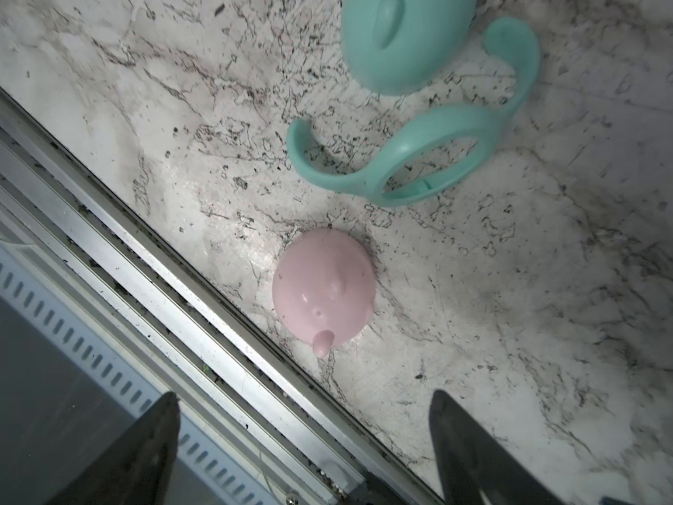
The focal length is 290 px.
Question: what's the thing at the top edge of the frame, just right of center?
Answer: a rounded teal plastic piece

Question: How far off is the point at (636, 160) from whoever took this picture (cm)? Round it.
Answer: 19

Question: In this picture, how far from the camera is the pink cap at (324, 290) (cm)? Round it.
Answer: 16

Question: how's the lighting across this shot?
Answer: It's uneven, brighter around the middle and dim toward the right side and bottom-left corner.

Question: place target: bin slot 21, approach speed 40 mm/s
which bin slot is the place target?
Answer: The place target is bin slot 21.

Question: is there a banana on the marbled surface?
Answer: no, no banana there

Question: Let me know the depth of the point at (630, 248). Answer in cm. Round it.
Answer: 20

